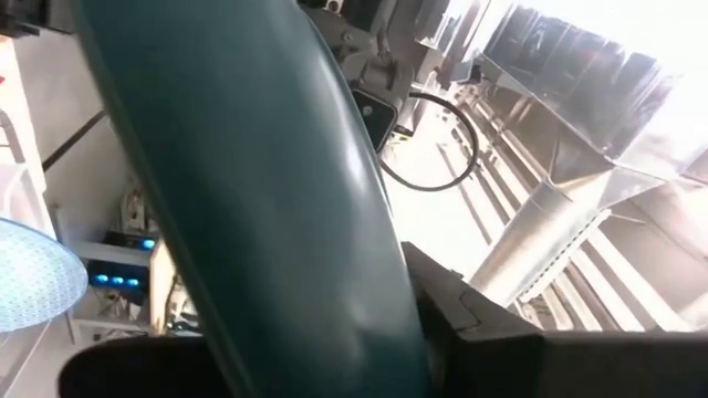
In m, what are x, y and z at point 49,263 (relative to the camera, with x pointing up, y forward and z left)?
(-0.072, 0.376, 0.319)

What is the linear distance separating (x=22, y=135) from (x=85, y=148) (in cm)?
216.9

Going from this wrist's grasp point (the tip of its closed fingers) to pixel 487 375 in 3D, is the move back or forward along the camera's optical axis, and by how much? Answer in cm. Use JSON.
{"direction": "back", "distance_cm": 6.6}

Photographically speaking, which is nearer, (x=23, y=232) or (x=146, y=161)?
(x=146, y=161)

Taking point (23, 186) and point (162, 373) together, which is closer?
point (162, 373)

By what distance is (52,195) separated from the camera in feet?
6.554

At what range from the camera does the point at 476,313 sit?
64mm

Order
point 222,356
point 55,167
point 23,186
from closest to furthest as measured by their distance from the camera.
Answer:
1. point 222,356
2. point 23,186
3. point 55,167

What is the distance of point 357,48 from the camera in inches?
8.71

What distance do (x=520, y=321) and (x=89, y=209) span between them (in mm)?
2997

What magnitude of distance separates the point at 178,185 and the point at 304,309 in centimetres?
2.4

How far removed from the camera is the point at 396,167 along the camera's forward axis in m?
3.430

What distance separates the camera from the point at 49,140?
189.5 centimetres

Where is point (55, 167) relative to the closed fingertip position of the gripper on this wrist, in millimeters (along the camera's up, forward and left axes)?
(170, 1865, 1650)

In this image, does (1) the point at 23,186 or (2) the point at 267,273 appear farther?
(1) the point at 23,186

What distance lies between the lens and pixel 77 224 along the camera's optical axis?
2326 millimetres

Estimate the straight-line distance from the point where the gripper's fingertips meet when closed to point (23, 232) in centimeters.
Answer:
40.7

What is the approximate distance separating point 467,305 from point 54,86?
244.7cm

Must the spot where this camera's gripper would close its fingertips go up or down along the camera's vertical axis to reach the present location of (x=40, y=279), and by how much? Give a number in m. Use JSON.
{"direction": "down", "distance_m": 0.072}

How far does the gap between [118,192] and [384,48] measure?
3.235 m

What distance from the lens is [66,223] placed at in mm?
2190

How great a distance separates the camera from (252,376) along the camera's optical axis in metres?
0.035

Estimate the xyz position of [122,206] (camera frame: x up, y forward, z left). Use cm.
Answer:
(-9.3, 297.7, 191.2)

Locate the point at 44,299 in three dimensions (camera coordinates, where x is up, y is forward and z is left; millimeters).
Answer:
(-116, 398, 343)

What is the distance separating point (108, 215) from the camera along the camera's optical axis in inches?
108.10

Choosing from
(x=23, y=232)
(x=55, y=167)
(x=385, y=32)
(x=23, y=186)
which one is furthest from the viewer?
(x=55, y=167)

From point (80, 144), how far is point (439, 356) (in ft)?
8.904
